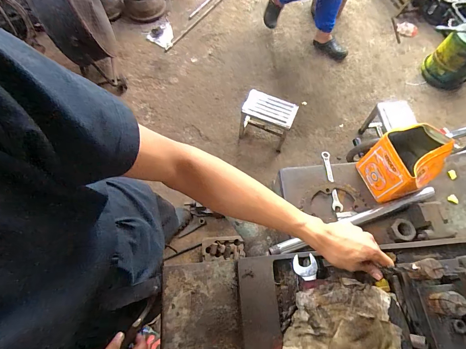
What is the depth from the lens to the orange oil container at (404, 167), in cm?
60.8
